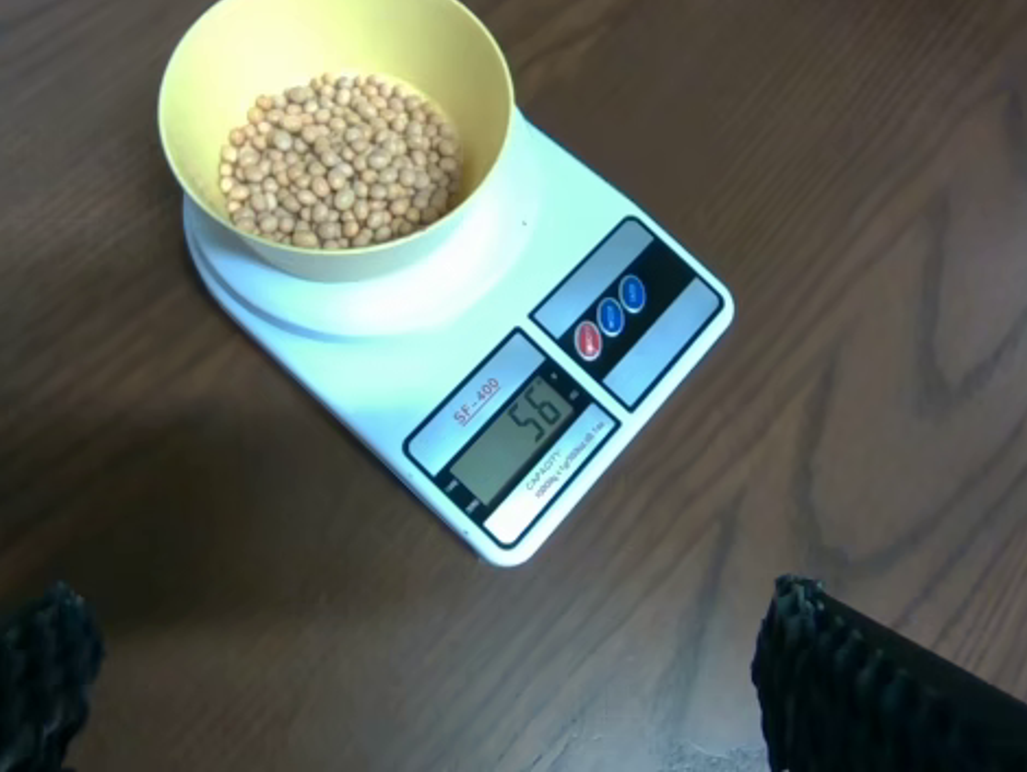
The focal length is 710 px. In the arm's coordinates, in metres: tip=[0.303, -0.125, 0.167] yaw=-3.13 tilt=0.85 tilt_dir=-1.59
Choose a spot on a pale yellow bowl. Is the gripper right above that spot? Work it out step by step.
Pale yellow bowl: at (285, 31)
Where the gripper would land: (415, 655)
Offset right in the image ≈ -0.054 m
Offset up in the image ≈ 0.221 m
Image right, in the arm's axes = (cos(yaw), sin(yaw)) = (cos(-3.13), sin(-3.13)) = (-1.000, -0.012)
Image up, in the arm's axes = (-sin(yaw), cos(yaw)) = (0.012, -1.000)
Move = offset right · image right + offset up · image up = -0.054 · (-1.000, -0.012) + 0.221 · (0.012, -1.000) = (0.057, -0.220) m
Target = tip + move = (0.303, -0.125) + (0.057, -0.220) = (0.360, -0.345) m
Distance to move = √(0.057² + (-0.220)²) = 0.227 m
Lined up (within 0.02 m)? 0.227 ≥ 0.02, so no
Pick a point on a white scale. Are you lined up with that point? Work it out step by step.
White scale: at (494, 359)
Where the gripper would land: (415, 655)
Offset right in the image ≈ 0.028 m
Offset up in the image ≈ 0.107 m
Image right, in the arm's axes = (cos(yaw), sin(yaw)) = (cos(-3.13), sin(-3.13)) = (-1.000, -0.012)
Image up, in the arm's axes = (-sin(yaw), cos(yaw)) = (0.012, -1.000)
Move = offset right · image right + offset up · image up = 0.028 · (-1.000, -0.012) + 0.107 · (0.012, -1.000) = (-0.027, -0.107) m
Target = tip + move = (0.303, -0.125) + (-0.027, -0.107) = (0.276, -0.232) m
Distance to move = √((-0.027)² + (-0.107)²) = 0.110 m
Lined up (within 0.02 m)? 0.110 ≥ 0.02, so no
